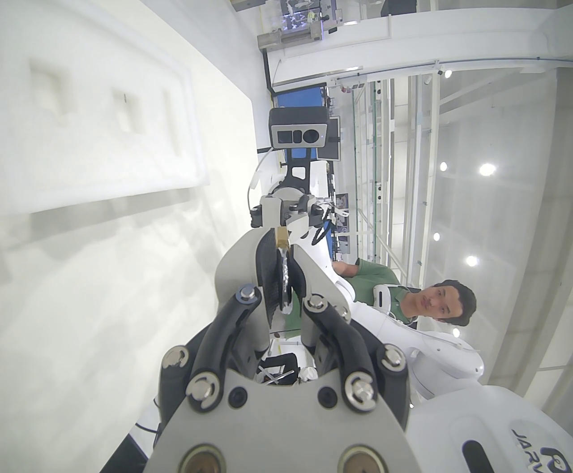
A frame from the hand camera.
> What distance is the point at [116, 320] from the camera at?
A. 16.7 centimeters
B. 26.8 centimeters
B
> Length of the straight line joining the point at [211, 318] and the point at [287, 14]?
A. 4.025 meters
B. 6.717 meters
A
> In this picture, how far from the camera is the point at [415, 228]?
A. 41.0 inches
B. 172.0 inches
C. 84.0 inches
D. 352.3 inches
B
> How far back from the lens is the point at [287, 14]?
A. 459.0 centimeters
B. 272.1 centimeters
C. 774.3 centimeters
B
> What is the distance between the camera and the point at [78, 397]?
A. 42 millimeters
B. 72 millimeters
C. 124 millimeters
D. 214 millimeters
D
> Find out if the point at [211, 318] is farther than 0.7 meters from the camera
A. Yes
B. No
B
